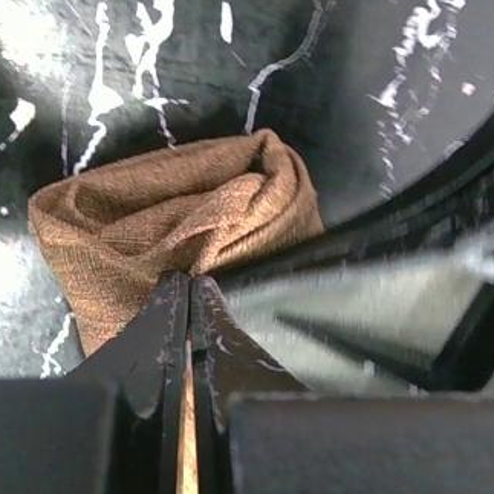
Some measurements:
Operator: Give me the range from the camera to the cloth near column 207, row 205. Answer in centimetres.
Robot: 14.6
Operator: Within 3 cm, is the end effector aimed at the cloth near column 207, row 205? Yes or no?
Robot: Yes.
